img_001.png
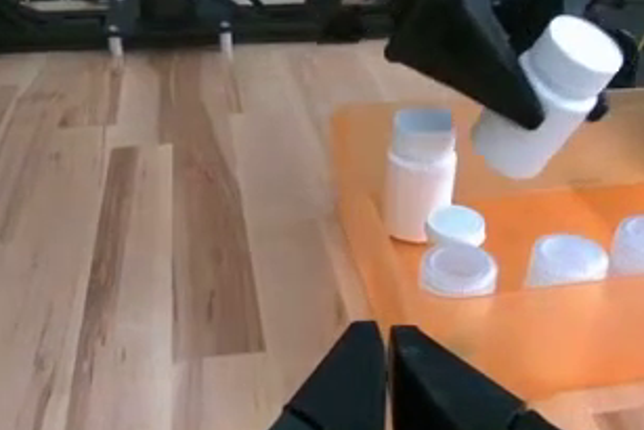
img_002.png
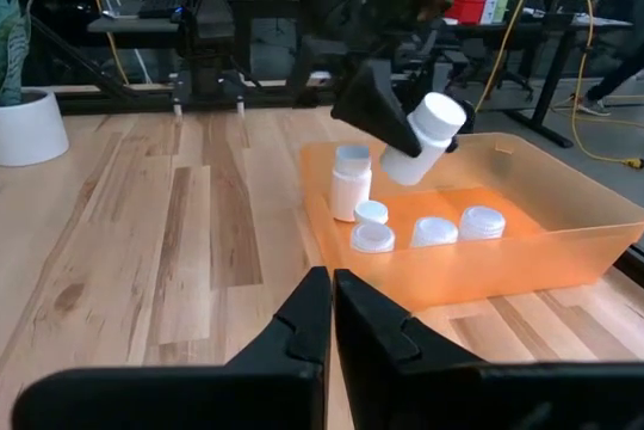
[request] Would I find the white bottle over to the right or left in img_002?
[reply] Right.
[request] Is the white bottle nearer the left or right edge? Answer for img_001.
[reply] Right.
